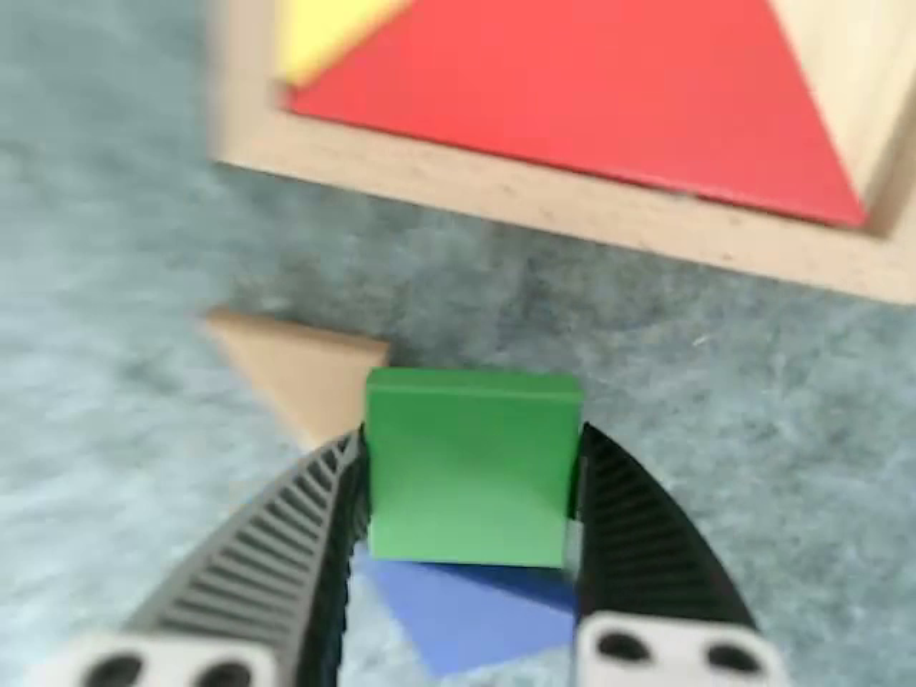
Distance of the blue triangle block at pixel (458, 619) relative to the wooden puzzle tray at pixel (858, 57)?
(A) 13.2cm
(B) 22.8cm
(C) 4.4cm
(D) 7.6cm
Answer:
A
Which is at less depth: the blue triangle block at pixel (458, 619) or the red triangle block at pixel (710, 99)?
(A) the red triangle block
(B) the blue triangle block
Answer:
A
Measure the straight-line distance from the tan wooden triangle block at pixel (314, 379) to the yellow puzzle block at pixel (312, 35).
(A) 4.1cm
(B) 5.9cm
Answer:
B
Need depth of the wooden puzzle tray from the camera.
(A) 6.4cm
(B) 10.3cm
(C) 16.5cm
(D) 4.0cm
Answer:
B
